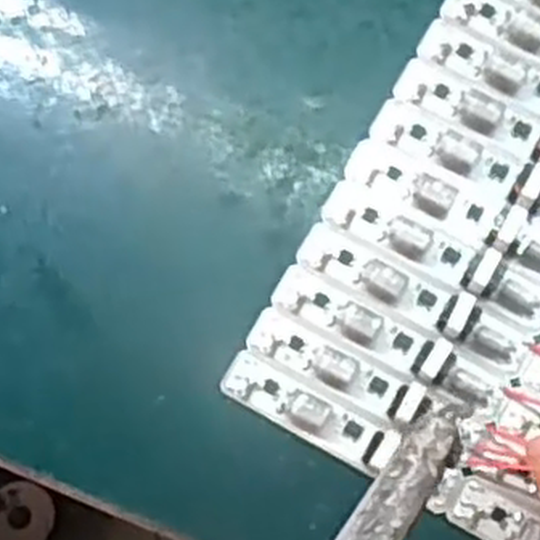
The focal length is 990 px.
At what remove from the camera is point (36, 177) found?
0.310 m

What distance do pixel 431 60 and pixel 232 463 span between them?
0.451ft

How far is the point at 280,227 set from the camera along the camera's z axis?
301 mm

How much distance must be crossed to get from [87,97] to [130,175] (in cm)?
2.8

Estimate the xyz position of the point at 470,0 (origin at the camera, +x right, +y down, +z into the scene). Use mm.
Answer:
(62, -83, 316)

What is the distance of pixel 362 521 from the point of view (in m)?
0.216

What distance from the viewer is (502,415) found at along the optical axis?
28.4 centimetres

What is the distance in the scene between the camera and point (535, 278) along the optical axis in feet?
0.958

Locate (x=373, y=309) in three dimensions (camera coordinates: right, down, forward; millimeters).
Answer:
(31, 12, 293)

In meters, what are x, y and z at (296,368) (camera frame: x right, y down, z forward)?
(0.008, 0.029, 0.290)

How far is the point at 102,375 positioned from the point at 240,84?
0.098m

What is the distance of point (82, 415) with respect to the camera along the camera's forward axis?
0.966 feet

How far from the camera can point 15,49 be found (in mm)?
321

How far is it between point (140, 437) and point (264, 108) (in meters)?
0.107

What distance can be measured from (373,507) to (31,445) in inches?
4.68

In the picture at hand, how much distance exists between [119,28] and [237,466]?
0.141m

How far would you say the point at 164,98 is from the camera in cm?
31.2

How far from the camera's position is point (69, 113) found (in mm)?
314
